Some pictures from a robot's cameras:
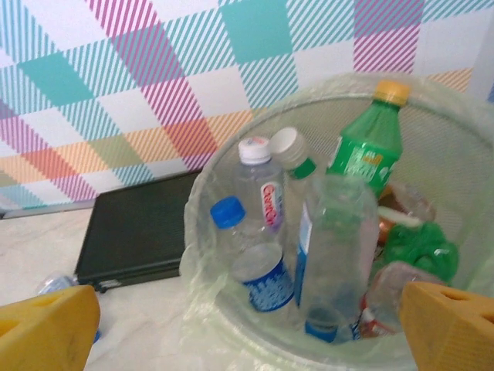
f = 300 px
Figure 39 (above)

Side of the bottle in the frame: right.
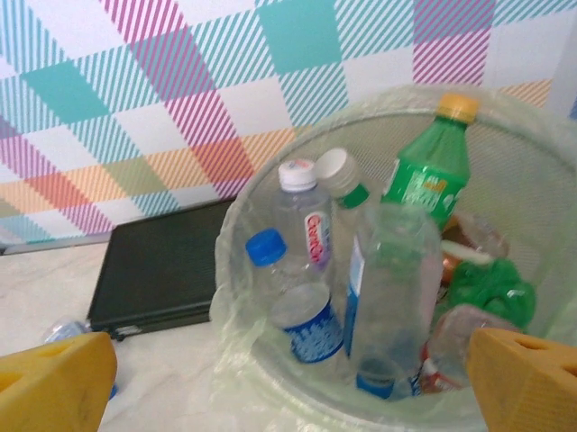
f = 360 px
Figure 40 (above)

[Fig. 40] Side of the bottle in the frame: right.
